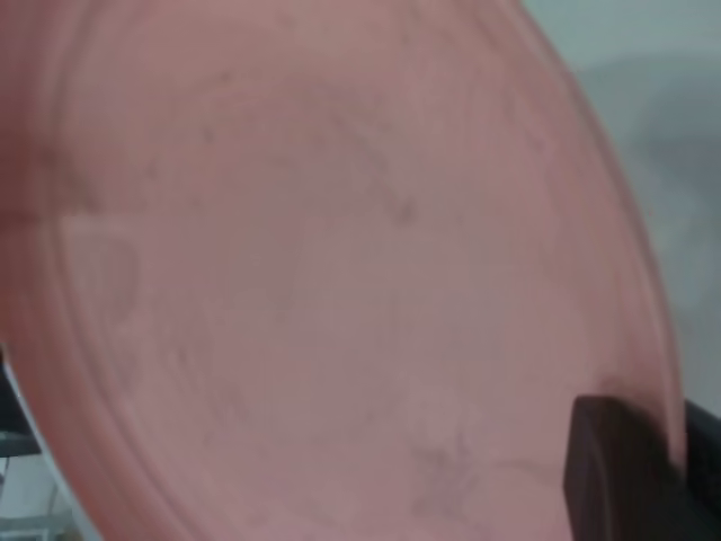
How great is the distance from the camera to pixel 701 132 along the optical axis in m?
0.205

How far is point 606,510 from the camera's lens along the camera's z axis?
0.089 metres

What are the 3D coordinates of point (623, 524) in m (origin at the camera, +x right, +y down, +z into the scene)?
(0.033, 0.031, 0.085)

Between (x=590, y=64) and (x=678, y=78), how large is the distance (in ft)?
0.111

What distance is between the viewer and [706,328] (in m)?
0.199

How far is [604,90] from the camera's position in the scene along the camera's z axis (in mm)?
227

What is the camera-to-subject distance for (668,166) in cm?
21.1

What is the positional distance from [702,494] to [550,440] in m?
0.037

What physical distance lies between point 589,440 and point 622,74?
0.154 meters

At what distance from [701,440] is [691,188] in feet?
0.388

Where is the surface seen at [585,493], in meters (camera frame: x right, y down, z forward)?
(0.035, 0.033, 0.105)

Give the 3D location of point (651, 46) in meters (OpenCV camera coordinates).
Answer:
(0.093, -0.072, 0.217)

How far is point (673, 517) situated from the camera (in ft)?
0.284

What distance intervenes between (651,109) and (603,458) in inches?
5.83

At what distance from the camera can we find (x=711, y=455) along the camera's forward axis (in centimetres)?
10.8

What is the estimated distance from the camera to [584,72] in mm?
237

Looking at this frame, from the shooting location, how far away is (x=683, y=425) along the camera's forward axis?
0.376ft
